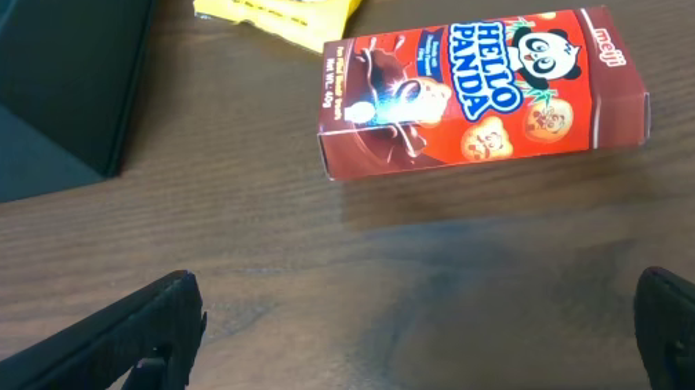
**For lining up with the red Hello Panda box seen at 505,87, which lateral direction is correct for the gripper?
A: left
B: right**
B

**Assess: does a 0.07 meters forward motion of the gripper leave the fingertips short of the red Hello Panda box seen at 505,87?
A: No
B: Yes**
B

